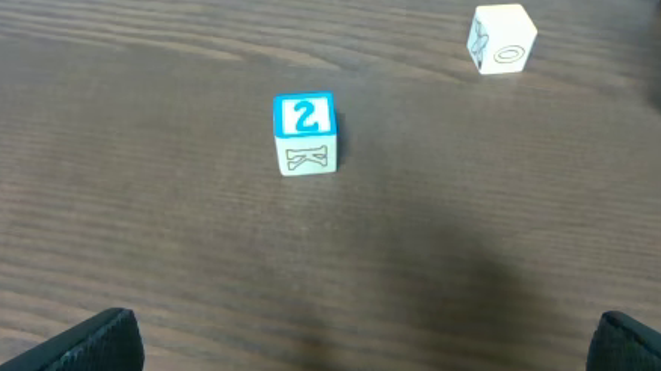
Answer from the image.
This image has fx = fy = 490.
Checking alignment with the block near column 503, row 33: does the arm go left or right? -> right
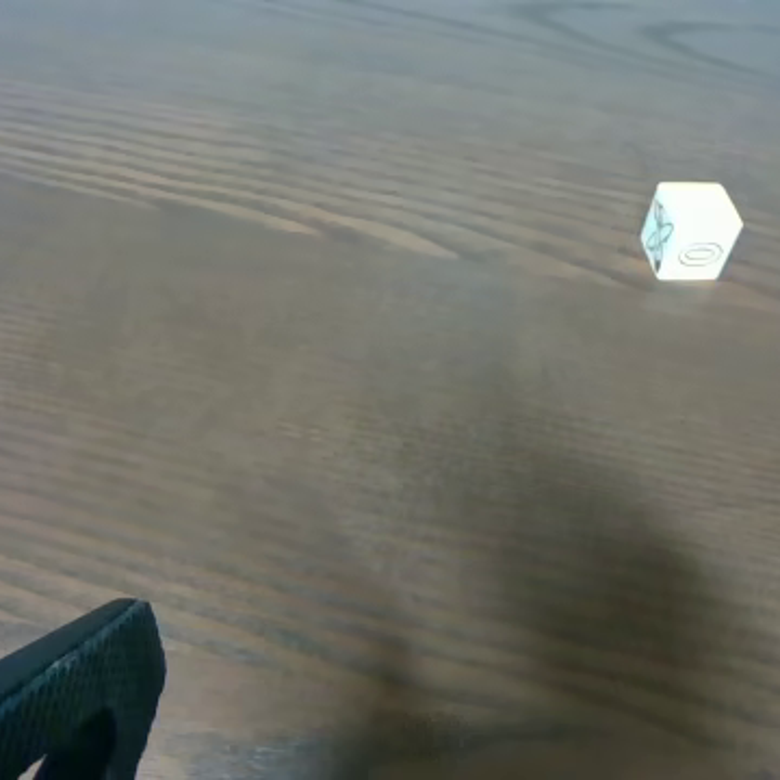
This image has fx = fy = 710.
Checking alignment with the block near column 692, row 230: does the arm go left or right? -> right
